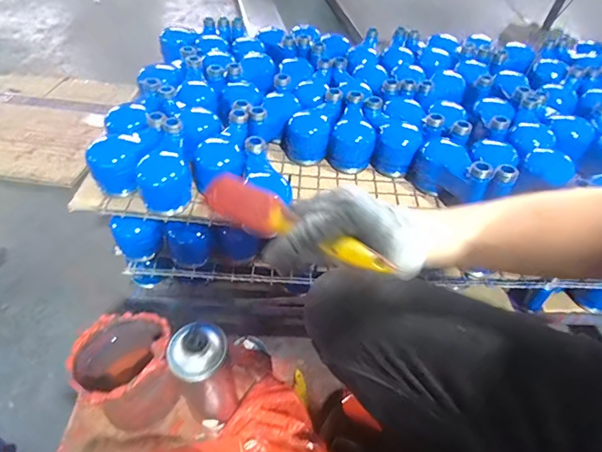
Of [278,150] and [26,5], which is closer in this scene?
[278,150]

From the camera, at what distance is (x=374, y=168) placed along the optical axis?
818mm

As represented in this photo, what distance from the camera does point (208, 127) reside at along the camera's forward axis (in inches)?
29.10

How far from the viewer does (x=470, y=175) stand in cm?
66.4

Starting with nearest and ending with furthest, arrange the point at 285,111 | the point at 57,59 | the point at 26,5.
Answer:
1. the point at 285,111
2. the point at 57,59
3. the point at 26,5

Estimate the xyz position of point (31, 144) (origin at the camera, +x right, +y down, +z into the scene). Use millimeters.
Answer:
(-929, -282, 1390)

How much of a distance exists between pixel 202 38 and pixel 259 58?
7.35 inches

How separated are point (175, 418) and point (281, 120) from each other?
0.589m

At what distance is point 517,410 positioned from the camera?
423mm

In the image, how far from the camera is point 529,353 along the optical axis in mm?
440

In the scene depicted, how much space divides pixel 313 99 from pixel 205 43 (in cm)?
35.2

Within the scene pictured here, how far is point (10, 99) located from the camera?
5.084 ft

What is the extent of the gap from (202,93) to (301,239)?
2.077 ft

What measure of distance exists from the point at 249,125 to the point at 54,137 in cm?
102.3

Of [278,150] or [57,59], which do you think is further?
[57,59]

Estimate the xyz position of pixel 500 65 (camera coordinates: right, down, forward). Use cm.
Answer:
(47.9, -38.5, 99.0)

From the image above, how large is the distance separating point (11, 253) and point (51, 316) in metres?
0.246

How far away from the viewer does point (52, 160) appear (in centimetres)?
129.7

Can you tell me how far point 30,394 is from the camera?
0.808 meters

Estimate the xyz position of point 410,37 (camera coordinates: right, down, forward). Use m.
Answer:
(0.282, -0.484, 1.056)

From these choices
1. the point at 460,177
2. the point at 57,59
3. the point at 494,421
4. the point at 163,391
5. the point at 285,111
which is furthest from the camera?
the point at 57,59

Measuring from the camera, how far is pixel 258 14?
2.120m

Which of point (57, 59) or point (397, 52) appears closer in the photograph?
point (397, 52)
